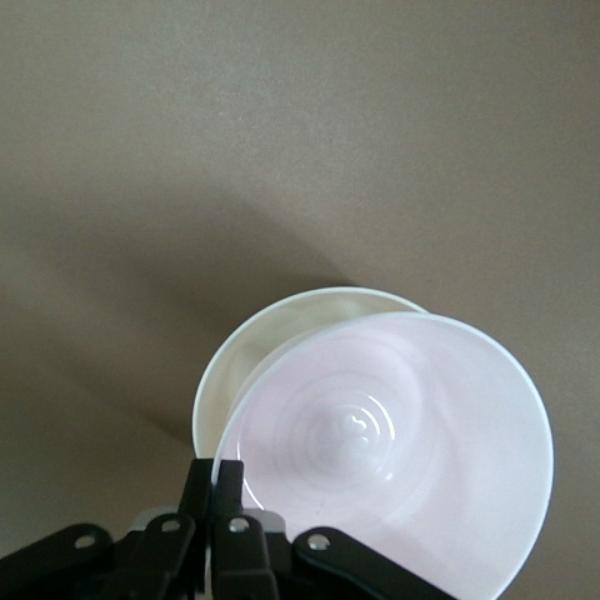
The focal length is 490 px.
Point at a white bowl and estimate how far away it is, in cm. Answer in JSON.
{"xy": [394, 430], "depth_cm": 21.0}
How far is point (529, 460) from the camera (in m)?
0.165
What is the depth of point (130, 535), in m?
0.122
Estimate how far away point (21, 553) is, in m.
0.105
